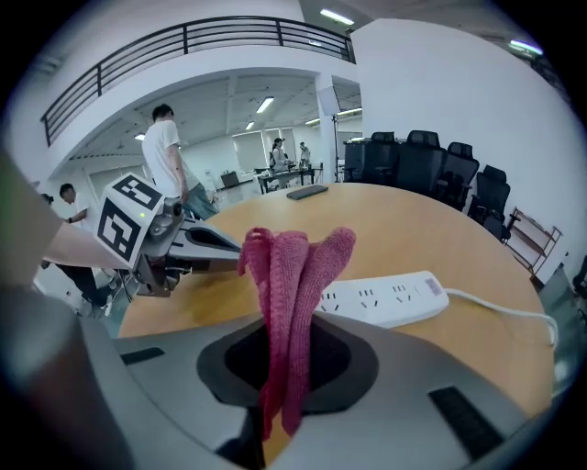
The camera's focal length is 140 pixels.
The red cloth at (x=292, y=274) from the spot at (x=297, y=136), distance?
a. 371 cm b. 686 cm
b. 686 cm

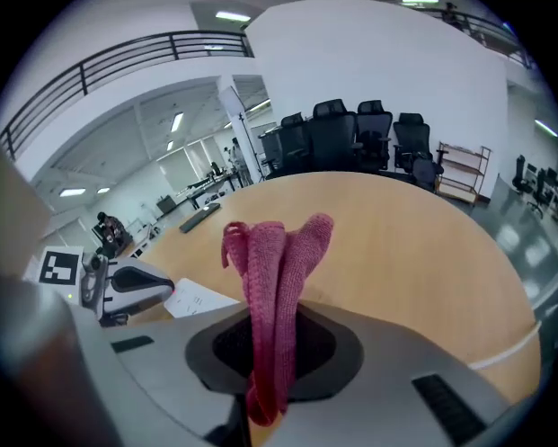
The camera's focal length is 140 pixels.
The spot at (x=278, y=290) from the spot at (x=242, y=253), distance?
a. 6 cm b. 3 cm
b. 3 cm

